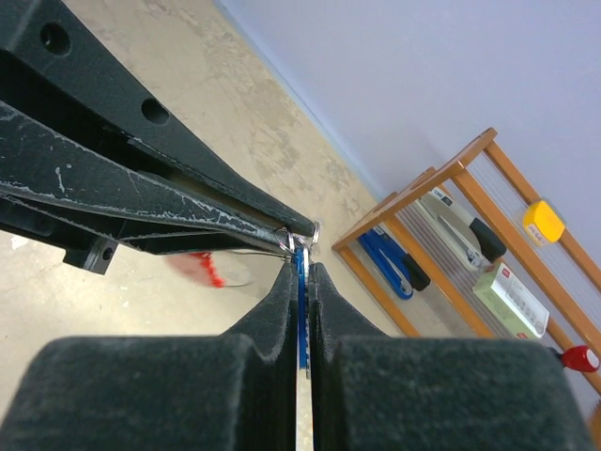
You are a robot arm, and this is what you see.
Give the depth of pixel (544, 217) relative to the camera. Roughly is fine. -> 0.42 m.
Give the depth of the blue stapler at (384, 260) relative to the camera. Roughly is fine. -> 0.66 m.
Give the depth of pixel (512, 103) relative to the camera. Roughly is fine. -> 0.52 m.
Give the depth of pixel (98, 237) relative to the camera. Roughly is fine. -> 0.17 m.
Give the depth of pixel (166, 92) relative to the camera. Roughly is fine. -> 0.63 m.
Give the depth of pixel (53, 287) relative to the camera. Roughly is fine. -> 0.46 m.
